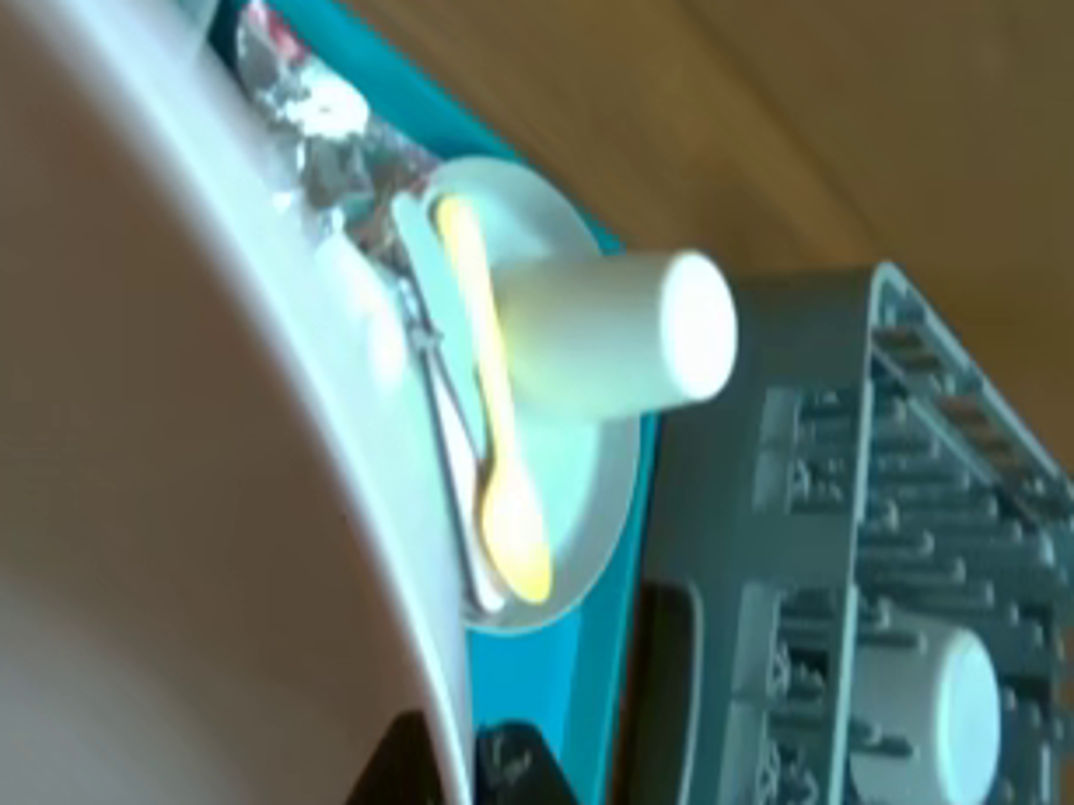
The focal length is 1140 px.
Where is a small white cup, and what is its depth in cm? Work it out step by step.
Position in the image: (617, 320)
Opposite edges: (509, 346), (735, 324)
Span in pixels = √((735 − 509)² + (346 − 324)²) = 227 px
Actual span ≈ 8.9 cm
Depth = focal length × actual span ÷ span in pixels = 1140 × 8.9 ÷ 227 = 44.7 cm
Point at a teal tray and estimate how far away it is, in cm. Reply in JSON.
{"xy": [547, 673], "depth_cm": 48.6}
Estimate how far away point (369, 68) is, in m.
0.420
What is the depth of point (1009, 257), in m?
0.808
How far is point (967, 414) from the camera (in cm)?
68.9
